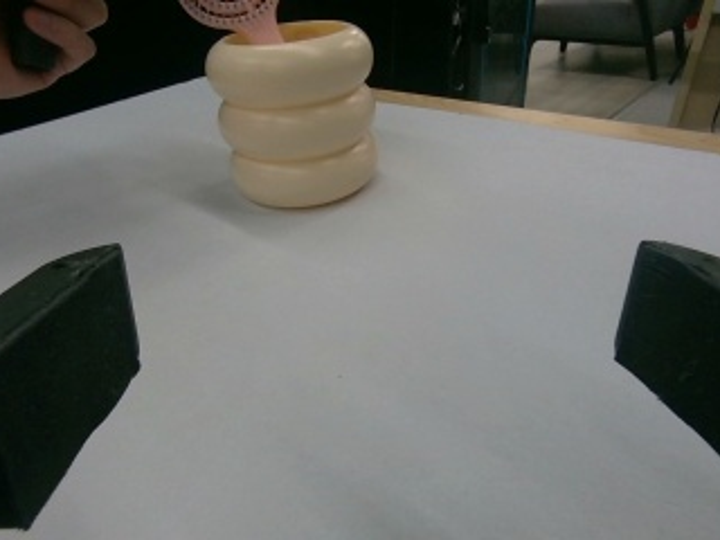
Seen from the camera, pixel 480,428 lies at a depth of 16.9 cm.
The distance between the lens and pixel 649,196 is 29.7 cm.
Depth comparison of pixel 34,401 and pixel 383,151: the farther is pixel 383,151.
The camera is separated from pixel 214,336 by 21.8 cm.
